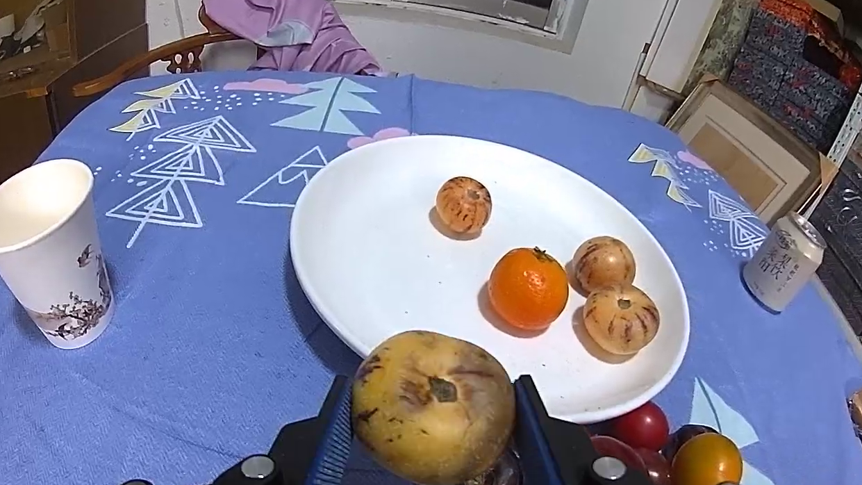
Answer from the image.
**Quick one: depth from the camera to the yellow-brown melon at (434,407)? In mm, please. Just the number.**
101

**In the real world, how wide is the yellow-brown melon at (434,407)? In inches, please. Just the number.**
1.7

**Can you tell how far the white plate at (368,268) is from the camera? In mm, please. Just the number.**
252

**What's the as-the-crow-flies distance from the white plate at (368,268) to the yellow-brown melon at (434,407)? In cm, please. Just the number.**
16.0

